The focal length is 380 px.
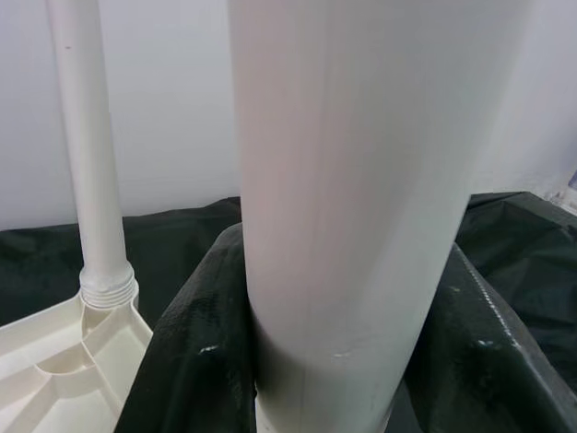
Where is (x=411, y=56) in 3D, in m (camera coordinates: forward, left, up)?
(0.049, -0.016, 0.021)

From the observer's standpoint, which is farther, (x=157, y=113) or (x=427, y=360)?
(x=157, y=113)

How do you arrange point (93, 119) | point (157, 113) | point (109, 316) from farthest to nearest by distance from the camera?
point (157, 113)
point (109, 316)
point (93, 119)

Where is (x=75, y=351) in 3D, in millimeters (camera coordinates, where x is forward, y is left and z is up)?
(338, 195, -123)

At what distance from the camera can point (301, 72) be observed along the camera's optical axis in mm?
53

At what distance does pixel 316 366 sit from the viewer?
0.199ft

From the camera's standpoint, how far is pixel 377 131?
5.4 centimetres

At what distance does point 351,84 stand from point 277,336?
41mm

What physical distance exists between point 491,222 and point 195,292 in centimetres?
88.2

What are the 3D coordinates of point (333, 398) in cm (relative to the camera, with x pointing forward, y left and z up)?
(6.4, -0.8, -3.1)

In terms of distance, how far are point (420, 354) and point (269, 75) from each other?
5.2 centimetres

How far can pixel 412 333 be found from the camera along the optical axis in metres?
0.061

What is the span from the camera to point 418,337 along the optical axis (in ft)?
0.208

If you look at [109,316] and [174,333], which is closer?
[174,333]

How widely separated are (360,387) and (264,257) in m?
0.028

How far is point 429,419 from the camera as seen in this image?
6.2 centimetres

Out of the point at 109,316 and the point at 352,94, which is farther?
the point at 109,316

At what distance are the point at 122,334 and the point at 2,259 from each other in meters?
0.209

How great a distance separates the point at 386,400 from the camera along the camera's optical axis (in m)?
0.069

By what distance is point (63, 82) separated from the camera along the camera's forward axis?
0.911 ft

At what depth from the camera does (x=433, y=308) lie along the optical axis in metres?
0.061

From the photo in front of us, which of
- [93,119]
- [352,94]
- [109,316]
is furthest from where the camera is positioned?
[109,316]
